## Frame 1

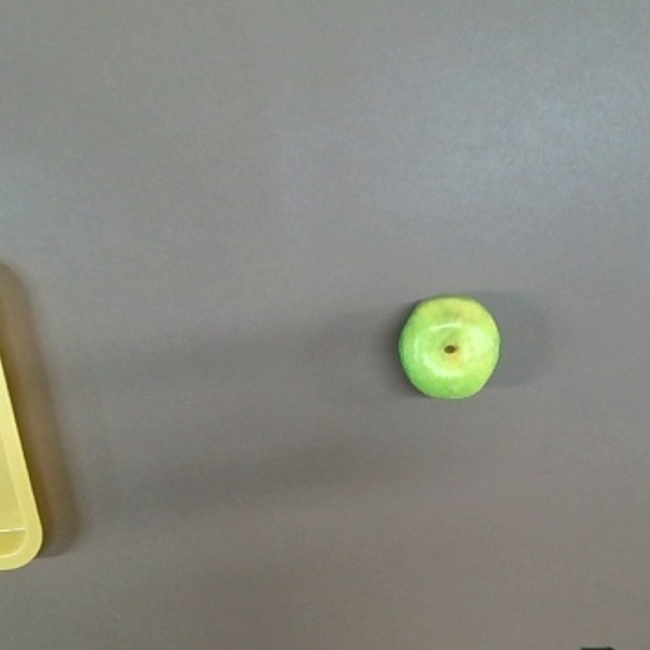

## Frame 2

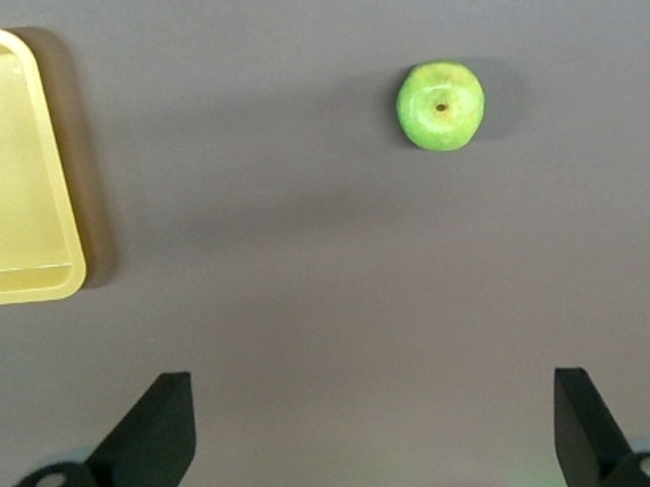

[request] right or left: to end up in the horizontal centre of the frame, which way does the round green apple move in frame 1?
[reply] Left.
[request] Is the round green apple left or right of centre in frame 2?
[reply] Right.
